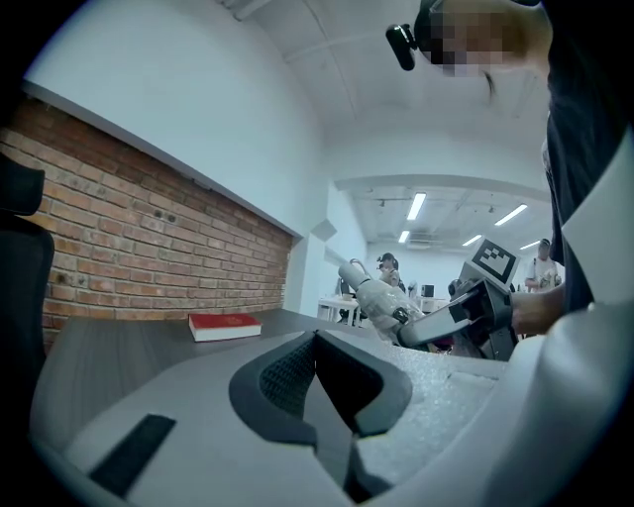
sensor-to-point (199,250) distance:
711 mm
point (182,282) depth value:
620 mm
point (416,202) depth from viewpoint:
2753 mm
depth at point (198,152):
523 mm
